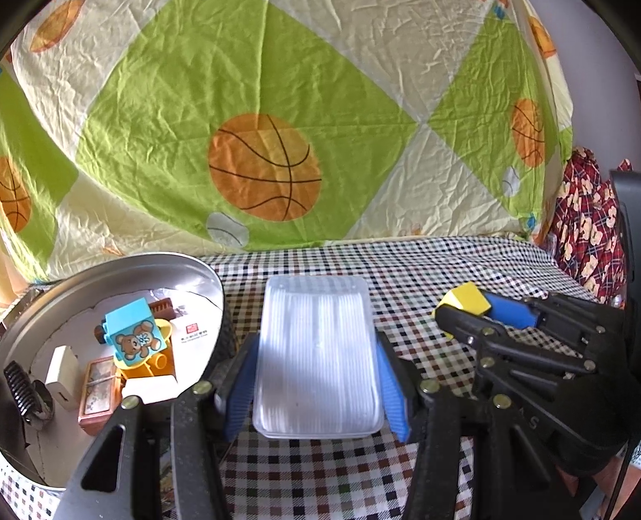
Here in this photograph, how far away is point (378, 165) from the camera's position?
360mm

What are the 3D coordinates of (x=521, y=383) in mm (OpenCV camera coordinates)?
(84, 49, 71)

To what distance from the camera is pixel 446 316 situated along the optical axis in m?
0.145

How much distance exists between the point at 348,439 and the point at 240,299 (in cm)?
19.9

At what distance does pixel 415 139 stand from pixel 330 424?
1.302ft

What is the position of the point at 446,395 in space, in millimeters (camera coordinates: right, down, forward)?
(40, 42, 65)

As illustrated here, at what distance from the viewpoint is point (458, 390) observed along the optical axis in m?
0.168

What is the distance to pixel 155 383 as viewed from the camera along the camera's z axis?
12.6 centimetres

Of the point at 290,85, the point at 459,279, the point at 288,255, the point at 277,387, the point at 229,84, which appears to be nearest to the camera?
the point at 277,387

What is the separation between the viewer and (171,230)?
0.348 meters

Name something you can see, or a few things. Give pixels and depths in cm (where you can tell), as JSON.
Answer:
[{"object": "clear plastic box", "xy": [317, 356]}, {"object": "brown patterned box", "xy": [99, 395]}, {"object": "blue bear block", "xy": [133, 333], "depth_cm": 13.6}, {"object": "round metal tin", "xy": [40, 306]}, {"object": "red patterned fabric", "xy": [586, 222]}, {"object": "white block", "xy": [63, 372]}]

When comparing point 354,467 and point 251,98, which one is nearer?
point 354,467

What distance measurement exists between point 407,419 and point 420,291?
26.5 cm

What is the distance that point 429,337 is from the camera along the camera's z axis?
228 mm

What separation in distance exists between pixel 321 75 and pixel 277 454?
403mm

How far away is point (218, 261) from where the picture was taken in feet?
1.200

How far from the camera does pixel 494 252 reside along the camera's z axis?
1.300 feet

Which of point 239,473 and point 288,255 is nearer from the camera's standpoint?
point 239,473
